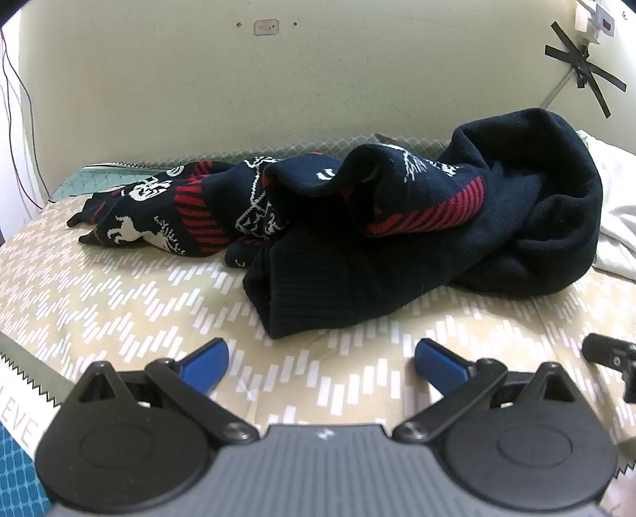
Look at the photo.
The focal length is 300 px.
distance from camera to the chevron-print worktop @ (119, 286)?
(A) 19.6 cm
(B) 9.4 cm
(A) 19.6 cm
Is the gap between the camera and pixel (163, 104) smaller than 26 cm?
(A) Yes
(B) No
(B) No
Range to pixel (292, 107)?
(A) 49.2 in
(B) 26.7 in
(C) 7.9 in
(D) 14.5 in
(D) 14.5 in
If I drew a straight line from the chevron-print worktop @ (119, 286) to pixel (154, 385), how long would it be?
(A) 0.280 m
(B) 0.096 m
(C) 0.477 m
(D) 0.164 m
(D) 0.164 m
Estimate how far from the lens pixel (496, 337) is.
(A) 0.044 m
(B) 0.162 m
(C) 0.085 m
(B) 0.162 m
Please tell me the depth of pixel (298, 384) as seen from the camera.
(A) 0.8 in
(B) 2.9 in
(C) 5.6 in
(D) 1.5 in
(C) 5.6 in
